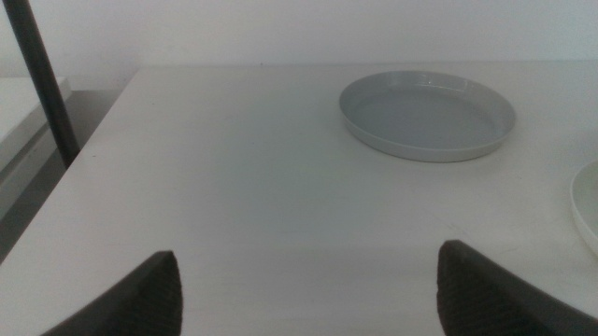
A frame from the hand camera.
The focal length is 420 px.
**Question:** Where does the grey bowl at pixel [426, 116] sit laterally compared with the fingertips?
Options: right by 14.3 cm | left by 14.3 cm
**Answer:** right by 14.3 cm

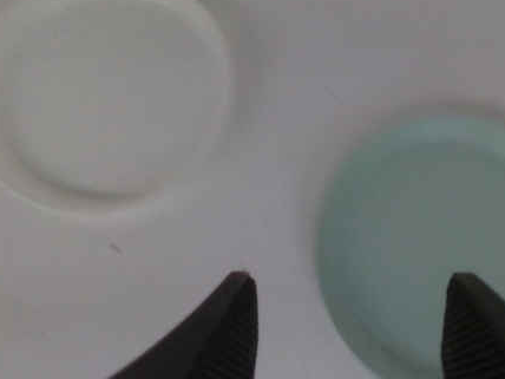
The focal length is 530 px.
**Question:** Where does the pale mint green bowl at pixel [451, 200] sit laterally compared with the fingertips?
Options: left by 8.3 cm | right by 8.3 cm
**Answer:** right by 8.3 cm

